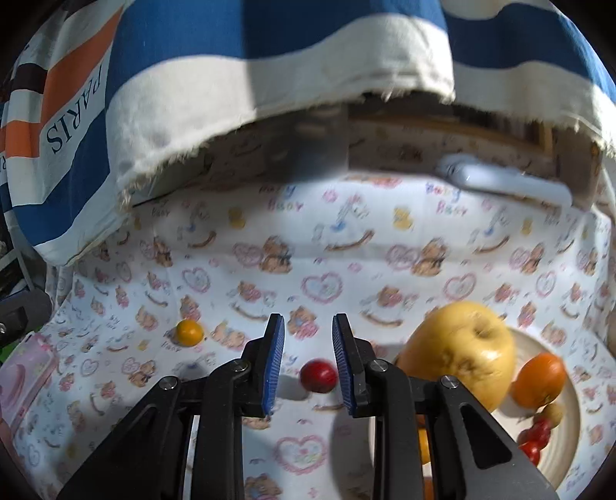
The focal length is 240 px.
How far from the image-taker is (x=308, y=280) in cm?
20.8

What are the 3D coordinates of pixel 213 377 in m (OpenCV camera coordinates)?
(-0.032, 0.041, 0.069)

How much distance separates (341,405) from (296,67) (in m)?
0.24

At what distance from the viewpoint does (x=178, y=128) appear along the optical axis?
0.256ft

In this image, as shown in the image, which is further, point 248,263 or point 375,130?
point 375,130

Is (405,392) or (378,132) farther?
(378,132)

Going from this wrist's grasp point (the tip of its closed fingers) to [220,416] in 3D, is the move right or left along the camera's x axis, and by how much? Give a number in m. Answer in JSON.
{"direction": "left", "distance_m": 0.026}

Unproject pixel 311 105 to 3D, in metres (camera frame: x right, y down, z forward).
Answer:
(0.002, -0.098, 0.127)

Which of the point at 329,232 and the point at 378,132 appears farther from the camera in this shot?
the point at 378,132

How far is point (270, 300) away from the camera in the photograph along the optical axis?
8.84 inches

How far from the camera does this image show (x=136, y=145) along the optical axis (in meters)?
0.07

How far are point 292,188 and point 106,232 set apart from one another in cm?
16.9

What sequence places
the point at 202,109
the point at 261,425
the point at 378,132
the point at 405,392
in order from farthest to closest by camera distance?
the point at 378,132 > the point at 261,425 > the point at 202,109 > the point at 405,392

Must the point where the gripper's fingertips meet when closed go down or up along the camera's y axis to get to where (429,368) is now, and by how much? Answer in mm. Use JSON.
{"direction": "down", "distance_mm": 25}

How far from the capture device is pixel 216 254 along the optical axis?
0.688ft

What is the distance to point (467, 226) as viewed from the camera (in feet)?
0.53

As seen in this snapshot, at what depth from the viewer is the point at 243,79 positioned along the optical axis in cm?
10.5

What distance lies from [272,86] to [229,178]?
162 mm

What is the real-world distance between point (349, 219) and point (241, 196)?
89 mm

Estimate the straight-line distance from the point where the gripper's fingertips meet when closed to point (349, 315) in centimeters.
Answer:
9.8

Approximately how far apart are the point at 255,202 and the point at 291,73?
0.10 metres

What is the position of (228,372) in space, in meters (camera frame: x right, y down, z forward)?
(-0.028, 0.040, 0.073)

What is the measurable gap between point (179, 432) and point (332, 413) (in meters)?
0.13

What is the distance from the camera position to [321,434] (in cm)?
13.6

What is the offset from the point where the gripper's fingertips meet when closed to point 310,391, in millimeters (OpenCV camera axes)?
(1, 70, 41)

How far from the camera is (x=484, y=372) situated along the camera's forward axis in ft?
0.29

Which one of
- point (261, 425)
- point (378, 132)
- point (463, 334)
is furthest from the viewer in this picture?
point (378, 132)
